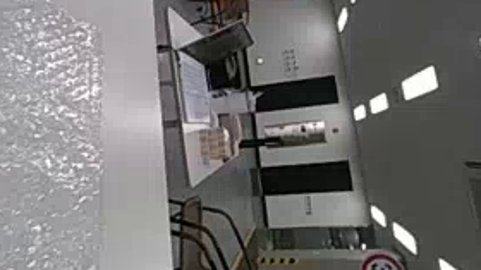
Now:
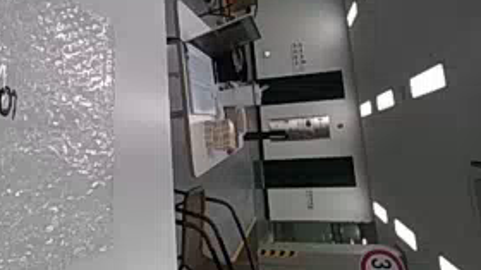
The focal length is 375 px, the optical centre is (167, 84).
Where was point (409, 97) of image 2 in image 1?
[402, 100]
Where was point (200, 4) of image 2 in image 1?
[191, 12]
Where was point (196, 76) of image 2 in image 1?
[189, 84]
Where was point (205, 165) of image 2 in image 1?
[200, 175]
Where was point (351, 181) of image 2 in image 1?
[348, 186]
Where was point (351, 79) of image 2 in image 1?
[344, 84]
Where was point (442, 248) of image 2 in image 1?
[441, 250]
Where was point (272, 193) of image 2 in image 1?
[270, 200]
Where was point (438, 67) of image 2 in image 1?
[430, 70]
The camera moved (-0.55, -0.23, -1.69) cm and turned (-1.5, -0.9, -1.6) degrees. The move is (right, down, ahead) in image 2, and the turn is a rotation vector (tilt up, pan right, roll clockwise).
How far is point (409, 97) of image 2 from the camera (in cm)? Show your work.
Match in image 1: (402, 100)
Lens distortion: small
Corrected for the turn = (402, 100) rotated by (1.5, 0.9, 1.6) degrees = (410, 97)
Shift in x = 410 - 409 = 1 px, too small to triangulate
Estimated depth ≈ 539.7 cm
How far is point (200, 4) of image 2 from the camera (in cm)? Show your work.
Match in image 1: (191, 12)
Lens distortion: small
Corrected for the turn = (191, 12) rotated by (1.5, 0.9, 1.6) degrees = (199, 2)
Shift in y = 2 - 4 = -2 px, too small to triangulate
Estimated depth ≈ 475.1 cm
